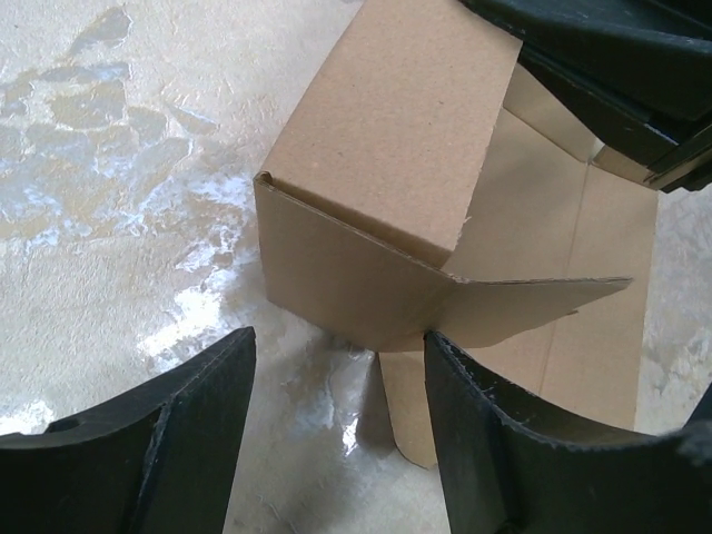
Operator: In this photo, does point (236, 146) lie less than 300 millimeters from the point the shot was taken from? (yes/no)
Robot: yes
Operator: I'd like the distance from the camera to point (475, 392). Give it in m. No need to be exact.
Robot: 0.09 meters
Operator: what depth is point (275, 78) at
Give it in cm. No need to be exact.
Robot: 21 centimeters
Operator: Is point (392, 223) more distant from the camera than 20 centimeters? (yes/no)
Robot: no
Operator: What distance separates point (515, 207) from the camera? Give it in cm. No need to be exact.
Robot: 24 centimeters
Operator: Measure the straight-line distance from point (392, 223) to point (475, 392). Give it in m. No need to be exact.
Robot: 0.04 meters
